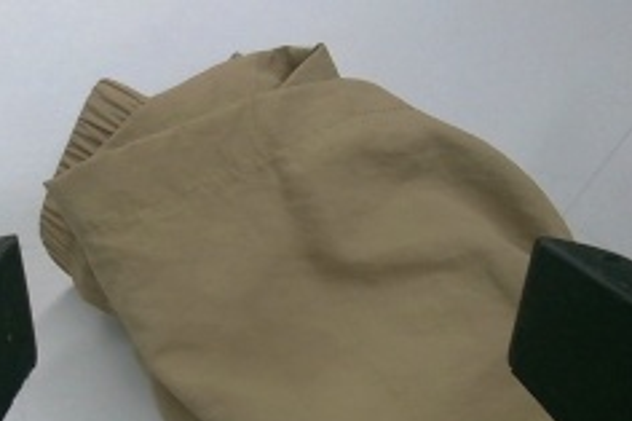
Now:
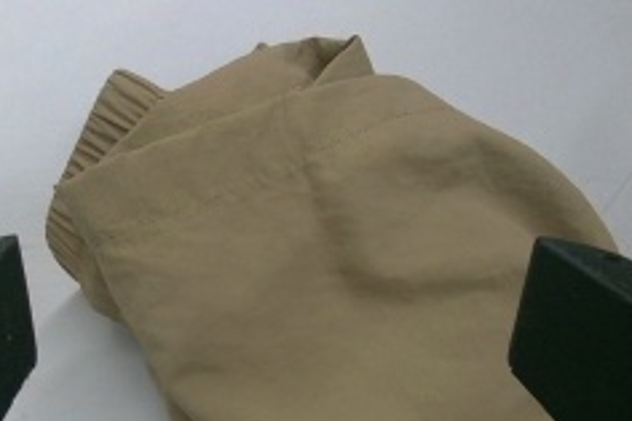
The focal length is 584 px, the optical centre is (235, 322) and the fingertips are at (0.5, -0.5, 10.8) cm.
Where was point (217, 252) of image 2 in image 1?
[194, 240]
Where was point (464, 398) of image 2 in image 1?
[429, 371]
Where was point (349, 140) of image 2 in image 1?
[313, 136]
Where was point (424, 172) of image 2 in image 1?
[385, 165]
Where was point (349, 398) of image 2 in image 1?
[320, 372]
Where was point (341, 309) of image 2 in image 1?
[310, 291]
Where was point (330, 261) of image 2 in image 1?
[299, 247]
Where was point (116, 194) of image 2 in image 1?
[99, 188]
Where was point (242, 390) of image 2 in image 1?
[221, 364]
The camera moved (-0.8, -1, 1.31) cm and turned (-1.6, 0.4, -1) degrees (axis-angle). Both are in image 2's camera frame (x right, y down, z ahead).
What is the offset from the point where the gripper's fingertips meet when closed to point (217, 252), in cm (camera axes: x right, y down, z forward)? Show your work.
Same point in image 1: (194, 240)
Lens distortion: small
With the camera's turn undone = (194, 240) rotated by (1.6, -0.4, 1) degrees = (191, 223)
Disparity in y = 223 - 252 = -29 px
Pixels from centre = 223 - 322 = -99 px
Depth = (focal length * move down - pixels from centre * move ahead) / disparity = (584 * (-1) - (-99) * 1.31) / (-29) = (-584 - (-129.69)) / (-29) = -454.31 / (-29) = 15.7 cm
Right of the camera = (x - centre x) * depth / focal length = (217 - 235) * 15.7 / 584 = -0.5 cm
Down from the camera = (y - centre y) * depth / focal length = (252 - 322) * 15.7 / 584 = -1.9 cm
From the fingertips = (right, down, depth) - fingertips = (-0.5, -1.9, 15.7) - (0.5, -0.5, 10.8) = (-1.0, -1.4, 4.9) cm
Between the fingers? no
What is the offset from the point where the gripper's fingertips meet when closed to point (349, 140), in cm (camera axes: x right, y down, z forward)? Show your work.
Same point in image 1: (313, 136)
Lens distortion: small
With the camera's turn undone = (313, 136) rotated by (1.6, -0.4, 1) degrees = (313, 119)
Disparity in x = 313 - 349 = -36 px
Pixels from centre = 313 - 235 = 78 px
Depth = (focal length * move right - pixels from centre * move ahead) / disparity = (584 * (-0.8) - 78 * 1.31) / (-36) = (-467.2 - 102.18) / (-36) = -569.38 / (-36) = 15.8 cm
Right of the camera = (x - centre x) * depth / focal length = (349 - 235) * 15.8 / 584 = 3.1 cm
Down from the camera = (y - centre y) * depth / focal length = (140 - 322) * 15.8 / 584 = -4.9 cm
From the fingertips = (right, down, depth) - fingertips = (3.1, -4.9, 15.8) - (0.5, -0.5, 10.8) = (2.6, -4.4, 5.0) cm
Between the fingers? no
